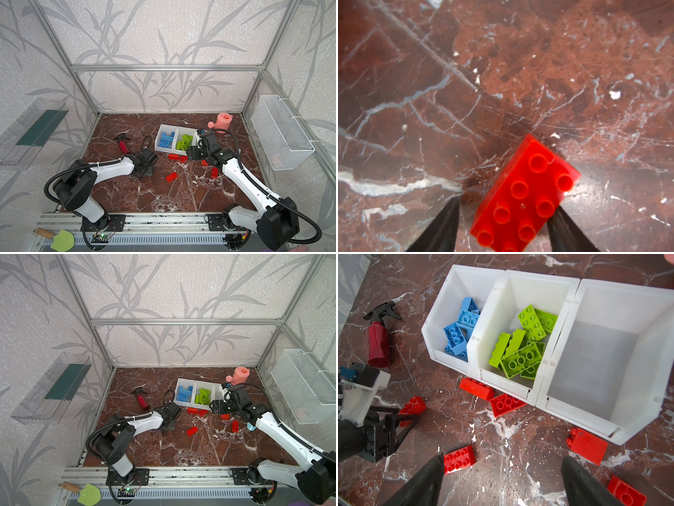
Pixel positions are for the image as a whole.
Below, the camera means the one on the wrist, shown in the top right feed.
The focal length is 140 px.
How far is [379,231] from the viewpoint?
0.105 meters

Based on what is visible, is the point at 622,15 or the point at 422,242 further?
the point at 622,15

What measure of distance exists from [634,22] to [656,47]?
18 millimetres

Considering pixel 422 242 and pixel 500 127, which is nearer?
pixel 422 242

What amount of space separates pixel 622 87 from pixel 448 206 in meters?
0.124

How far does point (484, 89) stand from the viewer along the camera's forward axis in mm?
91

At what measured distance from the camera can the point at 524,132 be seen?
0.093 metres

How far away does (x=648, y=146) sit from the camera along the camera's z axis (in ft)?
0.302

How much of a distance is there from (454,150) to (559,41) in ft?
0.306

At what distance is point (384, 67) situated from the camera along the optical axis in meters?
0.091

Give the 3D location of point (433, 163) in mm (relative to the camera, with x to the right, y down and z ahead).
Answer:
(-51, 24, 97)

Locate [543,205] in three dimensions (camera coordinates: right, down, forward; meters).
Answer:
(0.020, 0.039, 0.076)

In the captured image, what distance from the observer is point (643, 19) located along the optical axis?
3.30 inches

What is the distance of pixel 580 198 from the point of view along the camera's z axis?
0.097 metres

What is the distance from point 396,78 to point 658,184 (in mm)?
183

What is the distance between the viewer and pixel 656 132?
91mm
